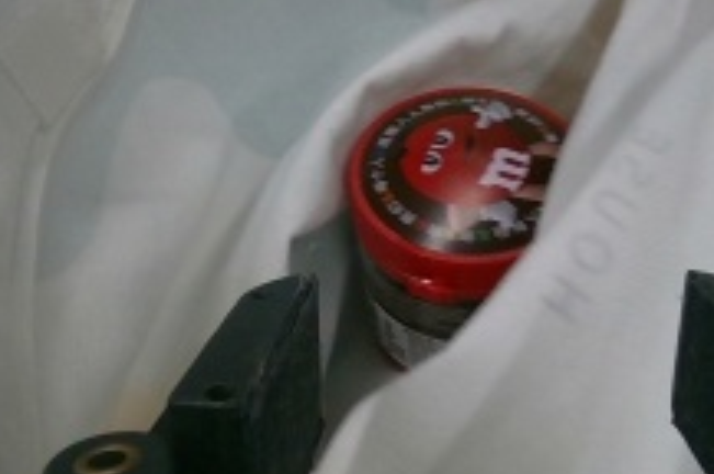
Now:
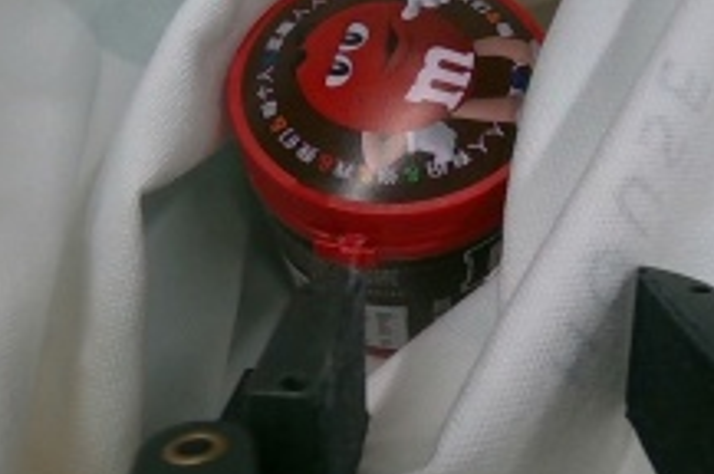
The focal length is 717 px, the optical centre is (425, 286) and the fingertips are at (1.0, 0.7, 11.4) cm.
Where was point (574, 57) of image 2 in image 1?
[581, 133]
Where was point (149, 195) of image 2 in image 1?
[295, 241]
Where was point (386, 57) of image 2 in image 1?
[466, 154]
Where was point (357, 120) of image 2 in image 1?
[444, 196]
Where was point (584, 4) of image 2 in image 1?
[590, 104]
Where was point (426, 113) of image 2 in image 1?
[494, 193]
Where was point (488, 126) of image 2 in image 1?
[539, 205]
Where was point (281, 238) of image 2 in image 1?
[374, 286]
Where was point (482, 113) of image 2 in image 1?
[534, 195]
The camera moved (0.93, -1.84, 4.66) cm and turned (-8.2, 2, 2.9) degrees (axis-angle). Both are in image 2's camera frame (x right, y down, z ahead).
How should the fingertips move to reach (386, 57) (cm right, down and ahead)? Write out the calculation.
Match in image 1: (466, 154)
Lens distortion: small
With the camera's turn undone = (466, 154) rotated by (8.2, -2, -2.9) degrees = (432, 43)
Parallax in x = 432 - 386 = 46 px
Pixels from centre = 432 - 425 = 7 px
Depth = (focal length * move right - pixels from centre * move ahead) / parallax = (717 * 0.93 - 7 * 4.66) / 46 = (666.81 - 32.62) / 46 = 634.19 / 46 = 13.8 cm
Right of the camera = (x - centre x) * depth / focal length = (386 - 425) * 13.8 / 717 = -0.8 cm
Down from the camera = (y - centre y) * depth / focal length = (57 - 286) * 13.8 / 717 = -4.4 cm
Offset = (right, down, depth) - fingertips = (-0.8, -4.4, 13.8) - (1.0, 0.7, 11.4) = (-1.8, -5.1, 2.4) cm
Is that point where the fingertips would close? no
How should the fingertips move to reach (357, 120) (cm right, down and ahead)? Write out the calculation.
Match in image 1: (444, 196)
Lens distortion: small
With the camera's turn undone = (444, 196) rotated by (8.2, -2, -2.9) degrees = (412, 89)
Parallax in x = 412 - 357 = 55 px
Pixels from centre = 412 - 425 = -13 px
Depth = (focal length * move right - pixels from centre * move ahead) / parallax = (717 * 0.93 - (-13) * 4.66) / 55 = (666.81 - (-60.58)) / 55 = 727.39 / 55 = 13.2 cm
Right of the camera = (x - centre x) * depth / focal length = (357 - 425) * 13.2 / 717 = -1.3 cm
Down from the camera = (y - centre y) * depth / focal length = (120 - 286) * 13.2 / 717 = -3.1 cm
Offset = (right, down, depth) - fingertips = (-1.3, -3.1, 13.2) - (1.0, 0.7, 11.4) = (-2.3, -3.8, 1.8) cm
Is that point where the fingertips would close? no
